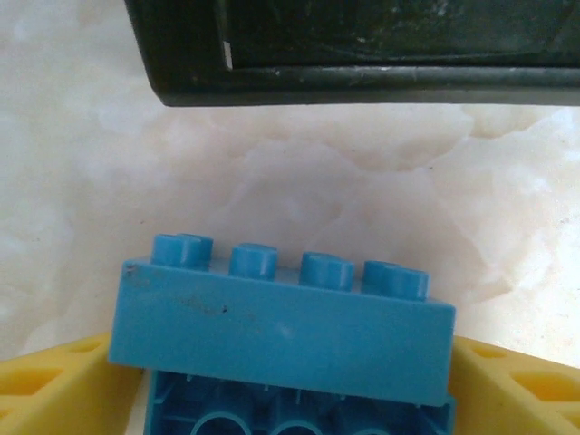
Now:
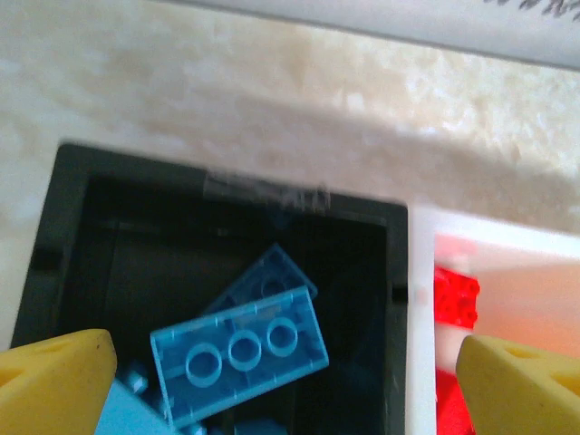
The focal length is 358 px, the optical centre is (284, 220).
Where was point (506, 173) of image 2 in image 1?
out of view
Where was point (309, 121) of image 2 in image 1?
out of view
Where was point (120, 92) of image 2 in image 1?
out of view
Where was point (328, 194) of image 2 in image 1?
out of view
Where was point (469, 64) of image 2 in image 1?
out of view
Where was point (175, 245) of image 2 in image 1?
out of view
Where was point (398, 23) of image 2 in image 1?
out of view
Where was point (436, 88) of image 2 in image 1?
out of view
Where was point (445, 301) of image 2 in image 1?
out of view
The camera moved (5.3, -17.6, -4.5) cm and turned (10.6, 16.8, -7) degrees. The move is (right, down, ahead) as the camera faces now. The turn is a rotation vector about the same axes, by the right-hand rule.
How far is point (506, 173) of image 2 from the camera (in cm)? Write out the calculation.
Match in image 1: out of view, so can't triangulate
Depth by eye ≈ 27.1 cm
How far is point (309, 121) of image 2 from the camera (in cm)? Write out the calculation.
Match in image 1: out of view, so can't triangulate
Depth by eye ≈ 22.1 cm
